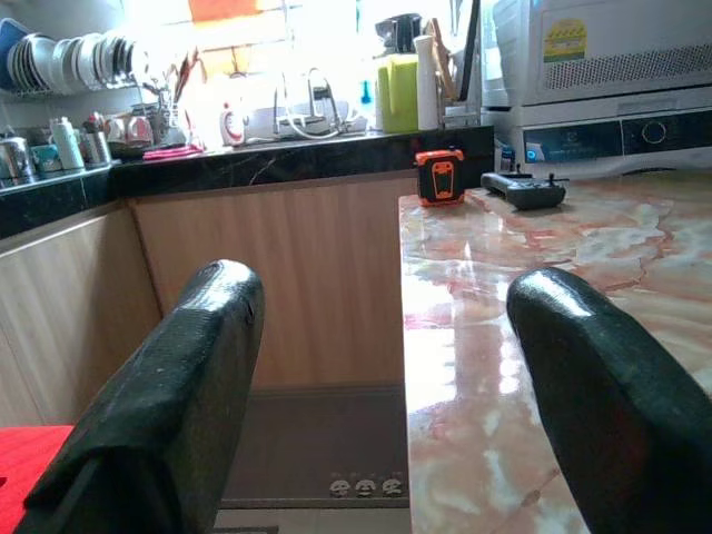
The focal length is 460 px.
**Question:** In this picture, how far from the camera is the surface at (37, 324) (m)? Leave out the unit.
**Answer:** 0.879

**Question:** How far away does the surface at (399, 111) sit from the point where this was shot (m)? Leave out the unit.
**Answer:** 1.117

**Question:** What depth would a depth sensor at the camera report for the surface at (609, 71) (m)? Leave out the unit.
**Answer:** 0.851

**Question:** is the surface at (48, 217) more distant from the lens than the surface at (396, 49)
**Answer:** no

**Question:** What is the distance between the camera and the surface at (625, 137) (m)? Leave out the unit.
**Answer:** 0.902

